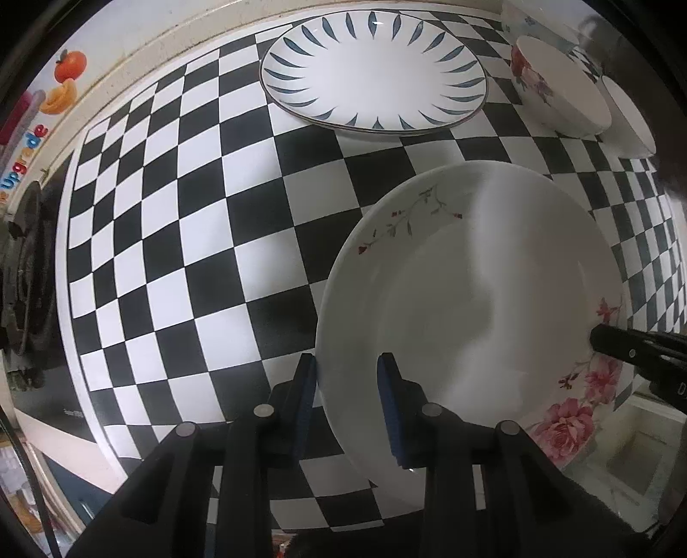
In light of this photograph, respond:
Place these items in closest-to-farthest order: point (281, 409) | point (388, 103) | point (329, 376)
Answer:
1. point (281, 409)
2. point (329, 376)
3. point (388, 103)

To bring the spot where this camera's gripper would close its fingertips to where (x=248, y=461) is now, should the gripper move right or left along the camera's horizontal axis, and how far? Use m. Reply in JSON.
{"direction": "left", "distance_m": 0.025}

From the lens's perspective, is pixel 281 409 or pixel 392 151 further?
pixel 392 151

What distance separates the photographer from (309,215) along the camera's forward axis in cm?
15.8

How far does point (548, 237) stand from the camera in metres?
0.123

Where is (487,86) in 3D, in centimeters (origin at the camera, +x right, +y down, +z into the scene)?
(10.5, -15.1, 12.8)

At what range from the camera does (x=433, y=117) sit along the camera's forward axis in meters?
0.145

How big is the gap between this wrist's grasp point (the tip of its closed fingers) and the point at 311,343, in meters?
0.032

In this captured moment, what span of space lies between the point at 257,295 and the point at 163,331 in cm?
8.5

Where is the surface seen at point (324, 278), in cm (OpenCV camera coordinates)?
(-1.2, -0.8, 15.7)

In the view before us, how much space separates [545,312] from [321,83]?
0.231 m

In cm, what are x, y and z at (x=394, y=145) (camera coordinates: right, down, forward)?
(3.4, -10.0, 15.8)

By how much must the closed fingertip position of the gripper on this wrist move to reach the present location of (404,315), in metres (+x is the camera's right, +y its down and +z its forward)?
(0.033, -0.021, 0.011)

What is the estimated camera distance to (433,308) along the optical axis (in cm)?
14.2

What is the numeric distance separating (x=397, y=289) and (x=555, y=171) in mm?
187

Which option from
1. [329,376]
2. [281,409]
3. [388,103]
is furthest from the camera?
[388,103]

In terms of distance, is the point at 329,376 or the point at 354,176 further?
the point at 354,176

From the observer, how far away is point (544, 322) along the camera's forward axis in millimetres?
136

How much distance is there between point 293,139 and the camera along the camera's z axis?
16.1 cm

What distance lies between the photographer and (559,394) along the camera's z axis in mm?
125

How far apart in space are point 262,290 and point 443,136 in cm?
16.7

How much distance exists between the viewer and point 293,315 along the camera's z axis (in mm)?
157

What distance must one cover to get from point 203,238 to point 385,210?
0.126 metres

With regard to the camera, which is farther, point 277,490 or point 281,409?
point 277,490

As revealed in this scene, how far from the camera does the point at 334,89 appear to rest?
15.5 cm

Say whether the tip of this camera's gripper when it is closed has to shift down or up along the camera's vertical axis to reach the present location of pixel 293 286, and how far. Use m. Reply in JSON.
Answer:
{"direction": "up", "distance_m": 0.037}

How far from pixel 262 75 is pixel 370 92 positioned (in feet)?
0.266
